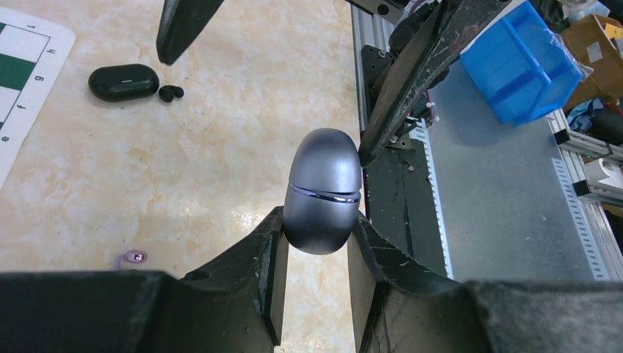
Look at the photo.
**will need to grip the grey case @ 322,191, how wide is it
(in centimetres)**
2.6 centimetres

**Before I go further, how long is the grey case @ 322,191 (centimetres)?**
4.7 centimetres

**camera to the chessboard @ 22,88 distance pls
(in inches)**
12.2 inches

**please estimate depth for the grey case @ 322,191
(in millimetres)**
107 millimetres

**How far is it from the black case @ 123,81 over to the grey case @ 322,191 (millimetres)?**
323 millimetres

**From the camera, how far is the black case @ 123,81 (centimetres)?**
33.3 centimetres

